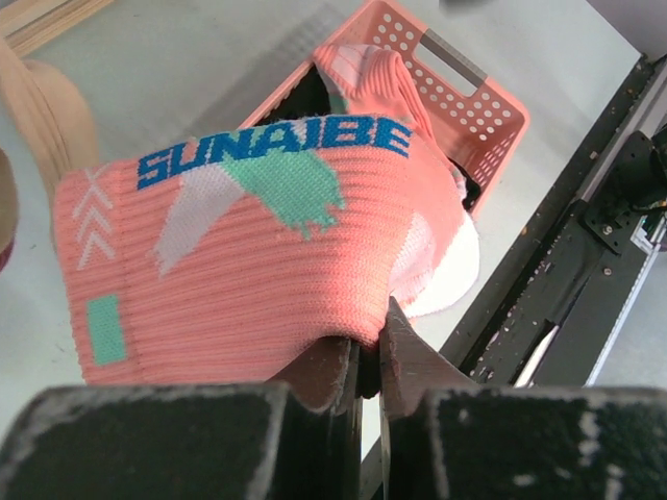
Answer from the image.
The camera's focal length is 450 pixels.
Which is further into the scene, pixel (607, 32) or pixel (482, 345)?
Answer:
Pixel (607, 32)
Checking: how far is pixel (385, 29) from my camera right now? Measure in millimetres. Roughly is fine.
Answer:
475 millimetres
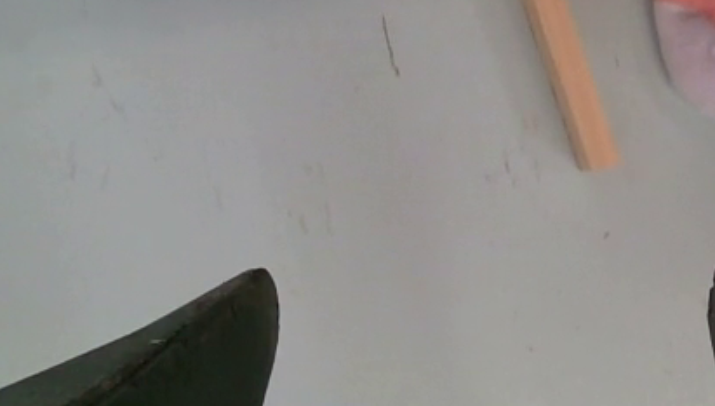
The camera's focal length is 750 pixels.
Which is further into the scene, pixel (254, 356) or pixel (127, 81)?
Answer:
Pixel (127, 81)
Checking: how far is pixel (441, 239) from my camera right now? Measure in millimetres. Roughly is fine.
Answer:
322 millimetres
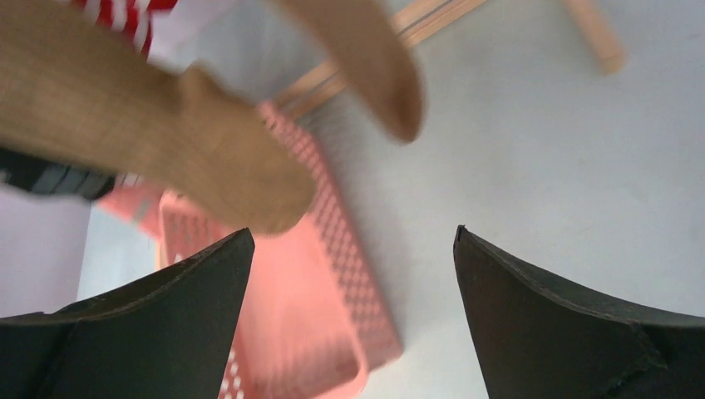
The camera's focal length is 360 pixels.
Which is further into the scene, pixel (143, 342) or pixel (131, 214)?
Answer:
Pixel (131, 214)
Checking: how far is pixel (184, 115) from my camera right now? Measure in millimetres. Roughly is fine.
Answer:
210 millimetres
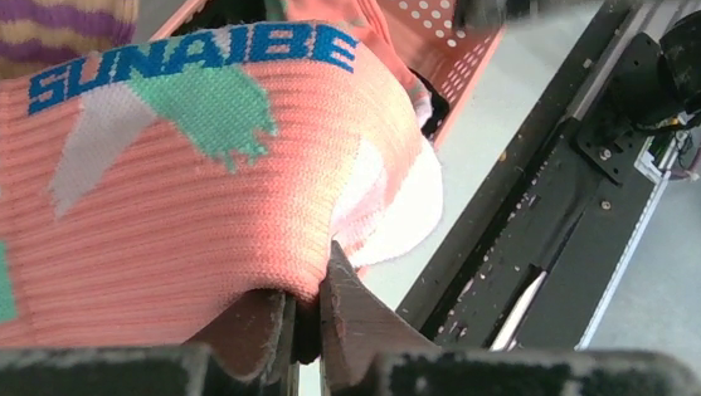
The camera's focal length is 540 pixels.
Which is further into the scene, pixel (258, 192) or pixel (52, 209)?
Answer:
Pixel (52, 209)
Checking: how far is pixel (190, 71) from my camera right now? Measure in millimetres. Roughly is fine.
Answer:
129 millimetres
